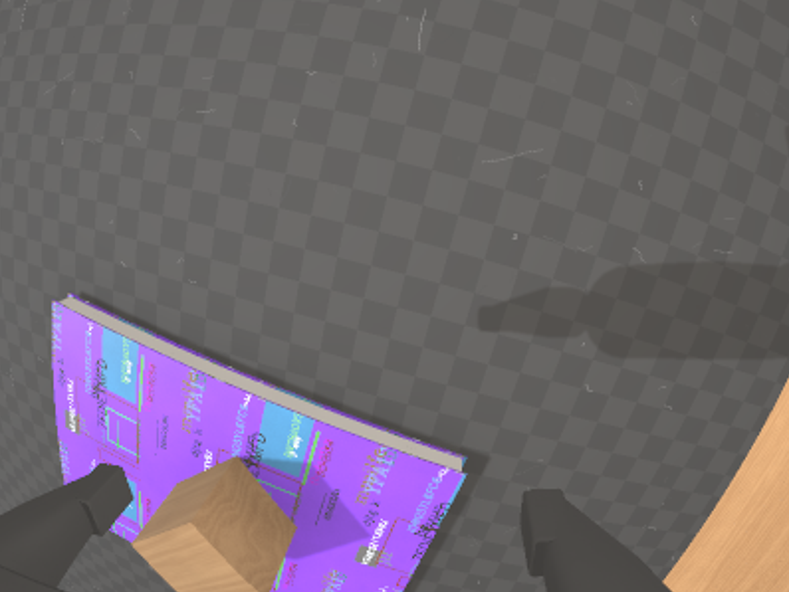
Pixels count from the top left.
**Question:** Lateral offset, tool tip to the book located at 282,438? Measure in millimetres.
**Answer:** That's 47 mm left.

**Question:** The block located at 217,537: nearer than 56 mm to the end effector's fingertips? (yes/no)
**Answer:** no

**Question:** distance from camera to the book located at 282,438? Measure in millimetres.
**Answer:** It's roughly 216 mm from the lens.

